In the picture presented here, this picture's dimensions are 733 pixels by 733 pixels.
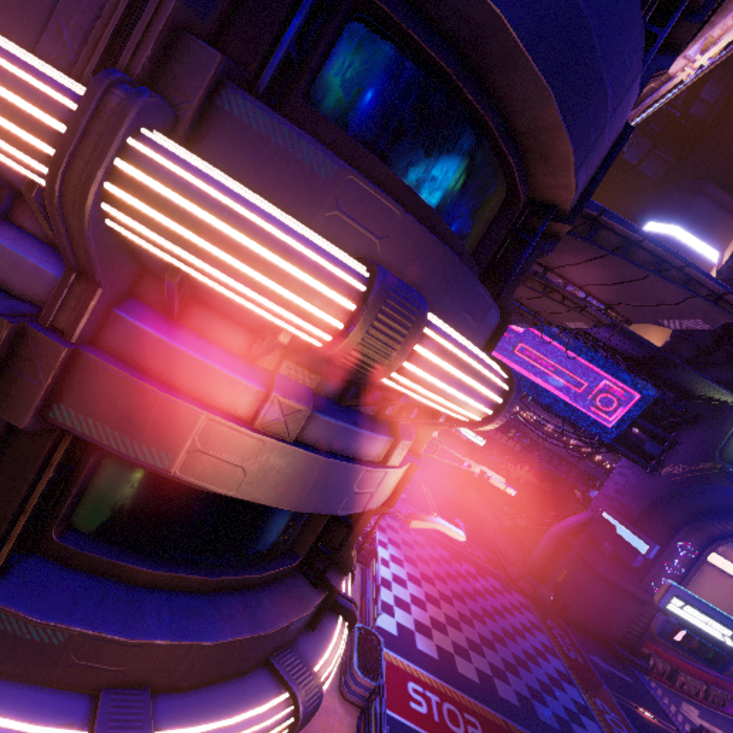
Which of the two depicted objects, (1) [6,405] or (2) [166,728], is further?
(2) [166,728]

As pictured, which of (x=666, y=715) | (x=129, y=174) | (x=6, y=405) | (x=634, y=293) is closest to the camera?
(x=129, y=174)

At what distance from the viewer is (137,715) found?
4.20 m

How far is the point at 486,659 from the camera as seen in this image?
18872 millimetres

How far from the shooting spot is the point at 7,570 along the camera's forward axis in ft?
13.4

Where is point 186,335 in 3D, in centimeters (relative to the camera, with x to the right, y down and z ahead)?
(-160, -27, 401)

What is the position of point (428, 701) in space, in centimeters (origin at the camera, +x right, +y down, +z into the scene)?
(198, 1081, 1453)

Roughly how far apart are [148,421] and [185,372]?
0.51 m

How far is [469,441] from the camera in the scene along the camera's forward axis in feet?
91.5

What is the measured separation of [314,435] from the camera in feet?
15.1

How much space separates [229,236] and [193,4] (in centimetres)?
175

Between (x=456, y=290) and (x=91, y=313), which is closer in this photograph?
(x=91, y=313)

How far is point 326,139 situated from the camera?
4.09 meters

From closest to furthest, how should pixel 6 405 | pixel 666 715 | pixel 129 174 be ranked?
1. pixel 129 174
2. pixel 6 405
3. pixel 666 715

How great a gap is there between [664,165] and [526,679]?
3213 inches

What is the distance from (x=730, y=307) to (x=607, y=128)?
481 cm

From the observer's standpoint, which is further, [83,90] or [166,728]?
[166,728]

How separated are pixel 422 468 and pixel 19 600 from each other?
43.8 meters

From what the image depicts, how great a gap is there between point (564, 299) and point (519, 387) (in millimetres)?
8834

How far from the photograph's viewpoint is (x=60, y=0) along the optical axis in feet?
10.7

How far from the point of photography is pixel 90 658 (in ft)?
13.6

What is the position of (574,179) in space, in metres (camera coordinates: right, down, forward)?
(2.42, -2.17, 5.37)

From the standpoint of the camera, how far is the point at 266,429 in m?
4.21
